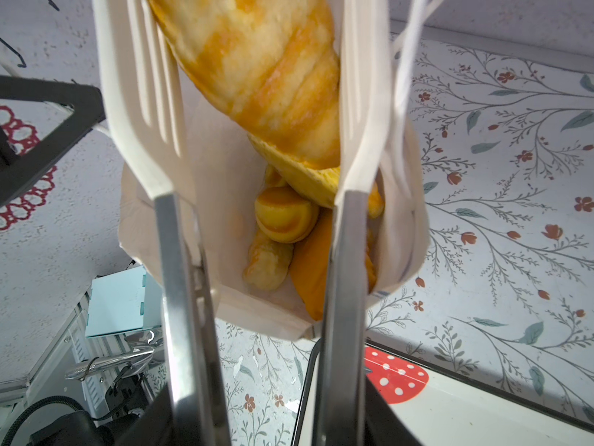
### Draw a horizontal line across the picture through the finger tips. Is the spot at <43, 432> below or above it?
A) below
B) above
A

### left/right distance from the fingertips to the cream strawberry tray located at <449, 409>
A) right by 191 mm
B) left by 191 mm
A

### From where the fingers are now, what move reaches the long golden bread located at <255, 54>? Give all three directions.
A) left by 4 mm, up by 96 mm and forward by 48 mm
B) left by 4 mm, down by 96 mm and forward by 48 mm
A

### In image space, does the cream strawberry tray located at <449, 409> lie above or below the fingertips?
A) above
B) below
B

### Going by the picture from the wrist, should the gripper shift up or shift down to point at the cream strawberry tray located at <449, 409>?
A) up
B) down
B

